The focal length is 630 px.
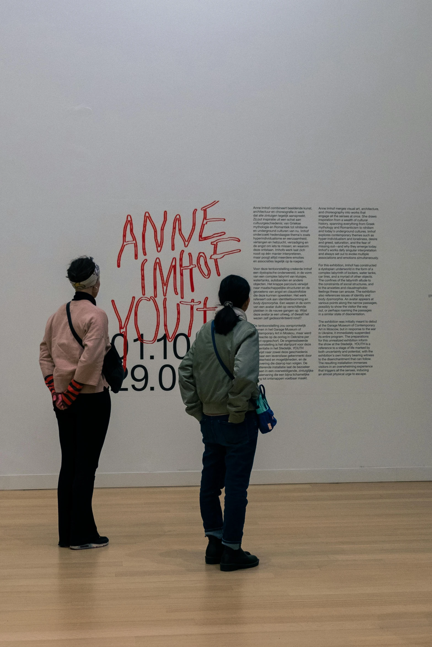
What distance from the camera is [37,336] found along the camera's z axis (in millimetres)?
4922

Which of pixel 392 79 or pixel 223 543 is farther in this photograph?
pixel 392 79

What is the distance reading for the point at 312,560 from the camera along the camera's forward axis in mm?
3338

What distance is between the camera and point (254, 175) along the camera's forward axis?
199 inches

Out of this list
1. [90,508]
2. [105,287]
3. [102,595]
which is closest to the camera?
[102,595]

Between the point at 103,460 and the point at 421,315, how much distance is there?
287 centimetres

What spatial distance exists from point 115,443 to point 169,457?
0.44 metres

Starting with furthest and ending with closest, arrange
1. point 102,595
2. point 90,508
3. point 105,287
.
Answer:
point 105,287
point 90,508
point 102,595

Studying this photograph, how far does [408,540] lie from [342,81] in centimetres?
357

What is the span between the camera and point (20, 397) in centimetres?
492

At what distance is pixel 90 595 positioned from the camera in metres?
2.86

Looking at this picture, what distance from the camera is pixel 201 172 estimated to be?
5.01 metres

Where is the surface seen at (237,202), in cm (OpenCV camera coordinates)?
(17, -98, 505)

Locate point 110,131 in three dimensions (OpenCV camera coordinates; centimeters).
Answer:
(-83, -152, 493)

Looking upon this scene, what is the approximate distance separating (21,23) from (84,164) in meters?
1.18

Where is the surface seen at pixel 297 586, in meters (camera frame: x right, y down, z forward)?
(0.39, 1.25, 2.98)

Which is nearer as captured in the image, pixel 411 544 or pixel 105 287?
pixel 411 544

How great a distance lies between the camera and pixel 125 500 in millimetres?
4582

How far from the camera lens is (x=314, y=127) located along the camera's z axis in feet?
16.8

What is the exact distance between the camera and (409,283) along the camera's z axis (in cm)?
523

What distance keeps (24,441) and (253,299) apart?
2.14 metres

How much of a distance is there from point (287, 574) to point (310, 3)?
170 inches

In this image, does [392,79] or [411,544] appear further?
[392,79]
